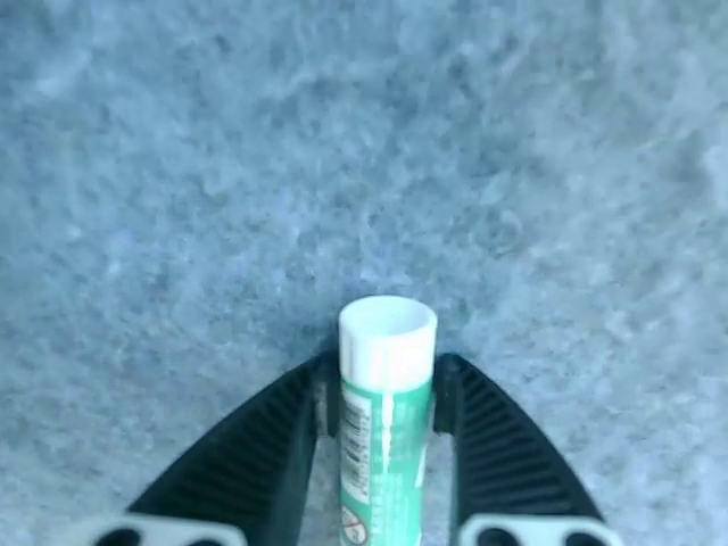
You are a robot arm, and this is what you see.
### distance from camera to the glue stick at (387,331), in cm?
About 10.0 centimeters.

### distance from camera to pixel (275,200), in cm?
About 10.6 centimeters.

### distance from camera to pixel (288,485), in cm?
About 8.8 centimeters.

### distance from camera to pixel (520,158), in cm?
About 10.1 centimeters.

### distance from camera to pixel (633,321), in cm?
About 11.4 centimeters.

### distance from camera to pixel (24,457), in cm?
About 13.5 centimeters.

